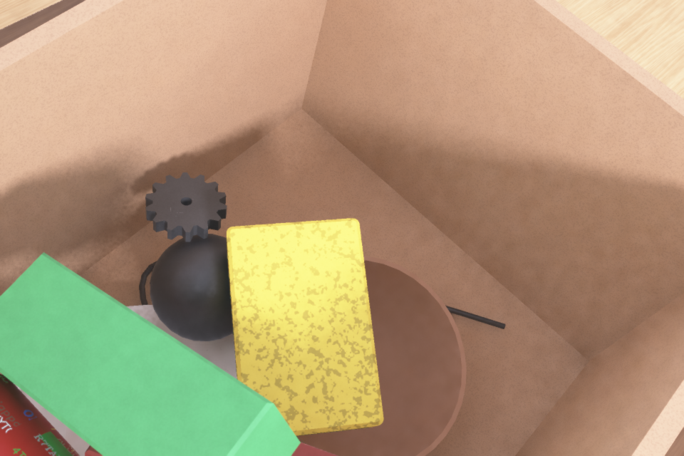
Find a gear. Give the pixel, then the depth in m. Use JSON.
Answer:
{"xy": [186, 206], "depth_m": 0.460}

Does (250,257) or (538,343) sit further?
(538,343)

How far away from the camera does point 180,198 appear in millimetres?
464

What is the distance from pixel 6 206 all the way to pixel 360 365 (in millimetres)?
196

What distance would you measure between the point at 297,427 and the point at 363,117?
244mm

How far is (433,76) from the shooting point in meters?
0.487

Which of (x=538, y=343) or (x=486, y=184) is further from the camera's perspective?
(x=538, y=343)

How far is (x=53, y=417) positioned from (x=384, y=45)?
299 millimetres

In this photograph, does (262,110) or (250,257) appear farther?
(262,110)

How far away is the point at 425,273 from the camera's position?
0.564 metres

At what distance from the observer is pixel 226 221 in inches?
21.82

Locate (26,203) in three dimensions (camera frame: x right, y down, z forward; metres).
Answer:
(-0.161, -0.013, 0.407)

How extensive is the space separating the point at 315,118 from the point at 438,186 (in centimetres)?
11.6

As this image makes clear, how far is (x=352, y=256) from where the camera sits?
0.432 m

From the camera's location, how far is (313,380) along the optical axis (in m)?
0.410

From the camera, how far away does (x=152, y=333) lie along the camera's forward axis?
0.964 feet

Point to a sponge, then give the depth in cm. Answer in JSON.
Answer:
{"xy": [305, 323], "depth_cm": 41.8}

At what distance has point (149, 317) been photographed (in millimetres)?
489

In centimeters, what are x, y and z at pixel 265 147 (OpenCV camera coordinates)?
(-5.7, -6.0, 59.0)
